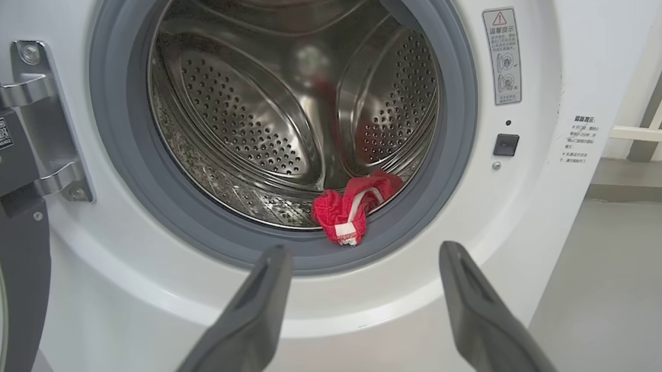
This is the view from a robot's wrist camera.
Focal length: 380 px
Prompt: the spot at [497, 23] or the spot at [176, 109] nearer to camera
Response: the spot at [497, 23]

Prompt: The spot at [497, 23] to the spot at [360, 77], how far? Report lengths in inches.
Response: 14.4 inches

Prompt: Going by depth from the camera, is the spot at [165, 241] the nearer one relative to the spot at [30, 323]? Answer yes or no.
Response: no

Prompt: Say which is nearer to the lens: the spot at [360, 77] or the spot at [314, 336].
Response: the spot at [314, 336]

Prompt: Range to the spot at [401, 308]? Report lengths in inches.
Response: 16.6 inches

